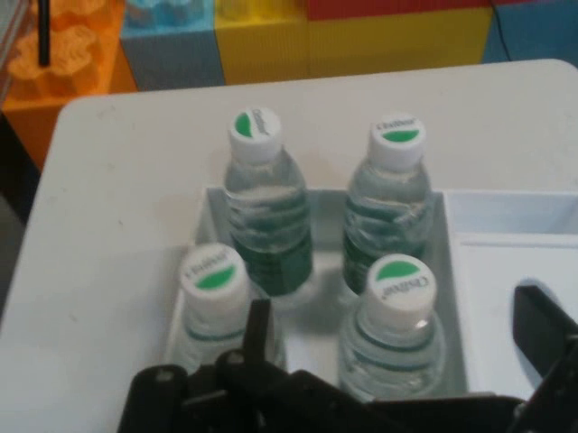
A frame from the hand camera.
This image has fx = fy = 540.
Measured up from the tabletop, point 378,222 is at 12.7 cm.
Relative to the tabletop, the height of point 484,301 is 7.1 cm.
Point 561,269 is 7.2 cm above the tabletop.
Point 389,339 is 14.8 cm above the tabletop.
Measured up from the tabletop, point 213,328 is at 16.1 cm.
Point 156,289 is 0.0 cm above the tabletop.
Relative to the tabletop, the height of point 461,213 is 5.4 cm.
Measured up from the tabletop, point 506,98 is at 0.0 cm.
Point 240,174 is 15.5 cm above the tabletop.
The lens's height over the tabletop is 41.3 cm.
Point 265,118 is 18.7 cm above the tabletop.
